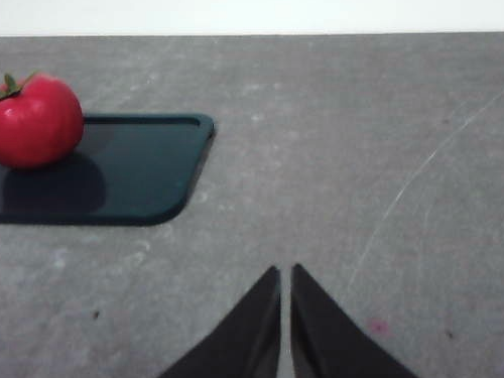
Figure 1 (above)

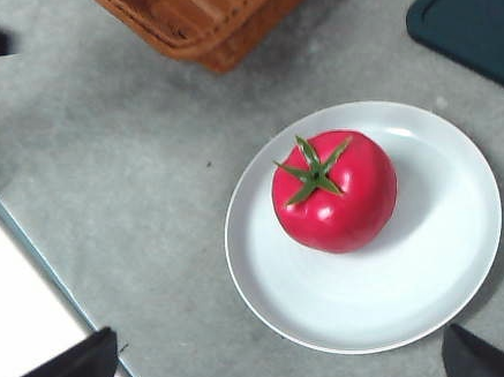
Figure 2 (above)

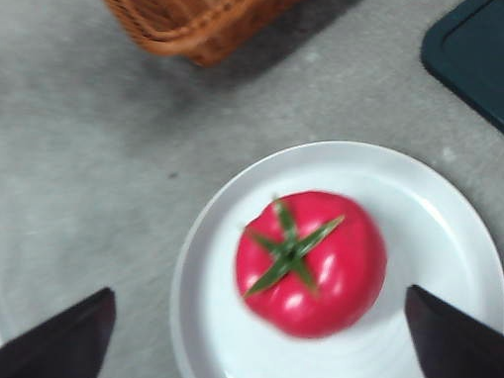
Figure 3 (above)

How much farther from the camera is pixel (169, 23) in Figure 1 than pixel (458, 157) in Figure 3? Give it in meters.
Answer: 0.407 metres
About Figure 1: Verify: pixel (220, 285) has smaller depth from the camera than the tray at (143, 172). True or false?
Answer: true
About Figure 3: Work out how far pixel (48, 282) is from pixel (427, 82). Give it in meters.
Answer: 0.299 metres
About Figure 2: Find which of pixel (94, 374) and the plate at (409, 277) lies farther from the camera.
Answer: the plate at (409, 277)
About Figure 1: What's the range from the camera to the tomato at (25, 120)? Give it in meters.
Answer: 0.356 metres
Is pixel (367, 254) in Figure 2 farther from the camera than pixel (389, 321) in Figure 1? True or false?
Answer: true
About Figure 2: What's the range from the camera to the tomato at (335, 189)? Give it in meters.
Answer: 0.306 metres
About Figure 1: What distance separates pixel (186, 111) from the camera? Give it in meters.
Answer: 0.478 metres
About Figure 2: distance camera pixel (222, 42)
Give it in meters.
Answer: 0.423 metres
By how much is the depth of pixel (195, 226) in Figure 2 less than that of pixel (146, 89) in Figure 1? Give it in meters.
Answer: 0.116 metres
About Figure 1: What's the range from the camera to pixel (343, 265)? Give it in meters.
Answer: 0.286 metres
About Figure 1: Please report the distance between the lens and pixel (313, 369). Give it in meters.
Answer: 0.086 metres
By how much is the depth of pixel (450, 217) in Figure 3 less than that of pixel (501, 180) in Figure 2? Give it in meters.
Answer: 0.081 metres
